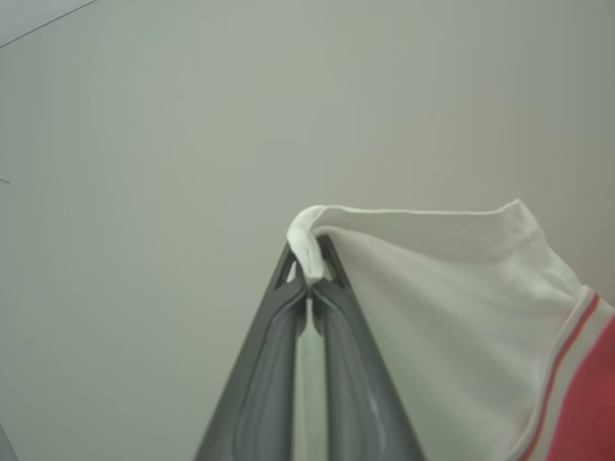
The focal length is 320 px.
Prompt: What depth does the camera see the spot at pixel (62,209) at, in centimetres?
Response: 38.9 centimetres

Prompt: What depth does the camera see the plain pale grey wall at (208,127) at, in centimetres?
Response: 36.6 centimetres

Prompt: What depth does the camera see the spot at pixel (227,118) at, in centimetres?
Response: 36.5 centimetres

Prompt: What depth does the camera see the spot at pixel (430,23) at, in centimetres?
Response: 36.5 centimetres

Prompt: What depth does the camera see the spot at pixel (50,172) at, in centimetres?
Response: 38.6 centimetres

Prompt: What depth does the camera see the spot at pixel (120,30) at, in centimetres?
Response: 36.9 centimetres

